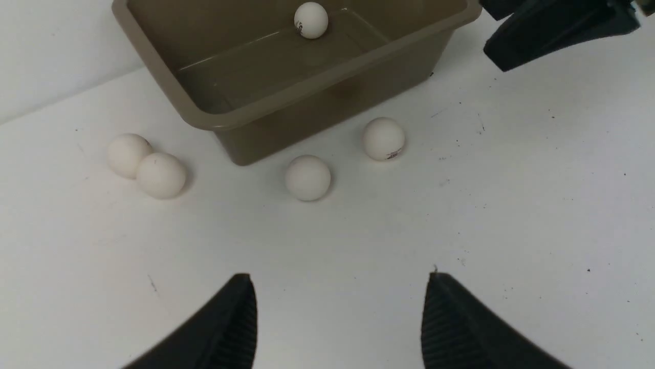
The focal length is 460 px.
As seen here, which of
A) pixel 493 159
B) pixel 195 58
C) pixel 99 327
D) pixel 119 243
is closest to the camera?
pixel 99 327

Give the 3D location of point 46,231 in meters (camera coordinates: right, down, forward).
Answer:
(-0.239, 0.035, 0.393)

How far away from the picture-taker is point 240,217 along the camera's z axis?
40.3cm

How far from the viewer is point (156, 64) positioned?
1.264ft

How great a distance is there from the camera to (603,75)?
526mm

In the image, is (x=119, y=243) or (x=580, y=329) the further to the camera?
(x=119, y=243)

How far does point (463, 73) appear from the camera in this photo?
52.4 centimetres

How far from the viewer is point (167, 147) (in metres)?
0.452

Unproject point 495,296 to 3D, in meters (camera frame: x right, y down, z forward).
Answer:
(0.128, 0.082, 0.359)

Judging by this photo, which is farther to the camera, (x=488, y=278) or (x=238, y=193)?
(x=238, y=193)

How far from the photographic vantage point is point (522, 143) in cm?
46.0

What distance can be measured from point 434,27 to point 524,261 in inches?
8.50

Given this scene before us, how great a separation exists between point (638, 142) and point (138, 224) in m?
0.483

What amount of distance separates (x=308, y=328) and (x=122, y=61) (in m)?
0.371

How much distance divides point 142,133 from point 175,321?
0.681 ft

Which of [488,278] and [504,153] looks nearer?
[488,278]

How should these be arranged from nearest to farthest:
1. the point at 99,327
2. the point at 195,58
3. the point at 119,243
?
the point at 99,327 → the point at 119,243 → the point at 195,58

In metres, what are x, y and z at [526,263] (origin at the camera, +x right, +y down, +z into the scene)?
(0.160, 0.059, 0.378)

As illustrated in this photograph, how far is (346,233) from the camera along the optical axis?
39.2 centimetres

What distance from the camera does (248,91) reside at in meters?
0.498

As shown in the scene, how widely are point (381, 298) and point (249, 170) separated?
172mm

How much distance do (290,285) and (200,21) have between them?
30.9cm

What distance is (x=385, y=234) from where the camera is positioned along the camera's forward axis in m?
0.392
